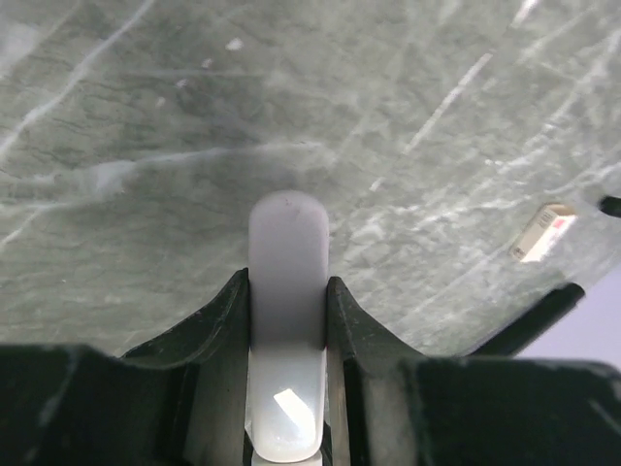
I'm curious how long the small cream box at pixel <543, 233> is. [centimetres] It measures roughly 5.7 cm.
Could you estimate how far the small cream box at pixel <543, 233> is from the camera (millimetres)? Looks like 311 mm.
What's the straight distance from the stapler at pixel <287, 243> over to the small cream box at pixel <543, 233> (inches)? 10.7 in
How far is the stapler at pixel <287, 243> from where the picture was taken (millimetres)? It's 128 mm away.
